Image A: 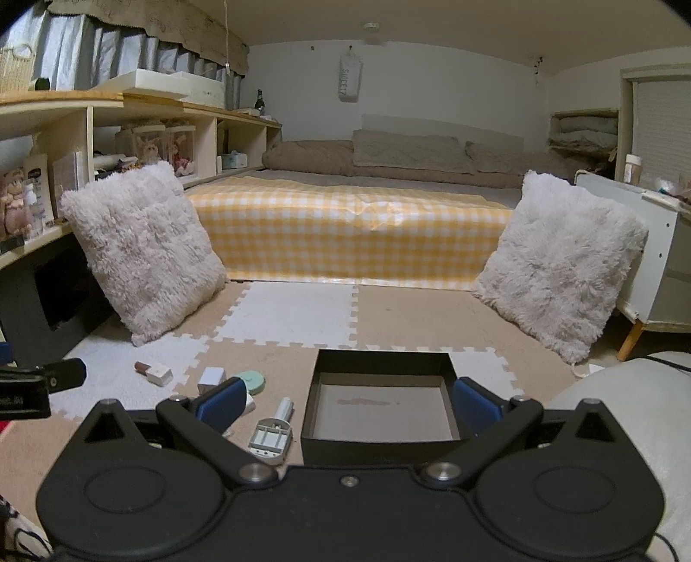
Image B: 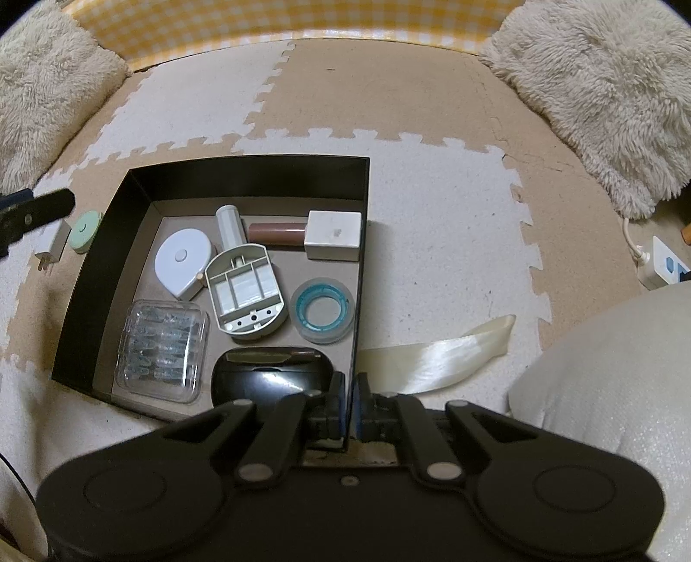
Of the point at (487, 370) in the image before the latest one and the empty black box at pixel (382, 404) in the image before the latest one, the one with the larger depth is the point at (487, 370) in the image before the latest one.
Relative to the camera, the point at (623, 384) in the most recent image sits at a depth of 114 millimetres.
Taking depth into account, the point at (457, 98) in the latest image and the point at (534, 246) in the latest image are 224 millimetres apart.
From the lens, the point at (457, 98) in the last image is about 333 millimetres away.
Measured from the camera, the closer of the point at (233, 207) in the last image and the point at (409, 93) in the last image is the point at (233, 207) in the last image.
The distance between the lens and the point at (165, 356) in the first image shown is 534 millimetres.
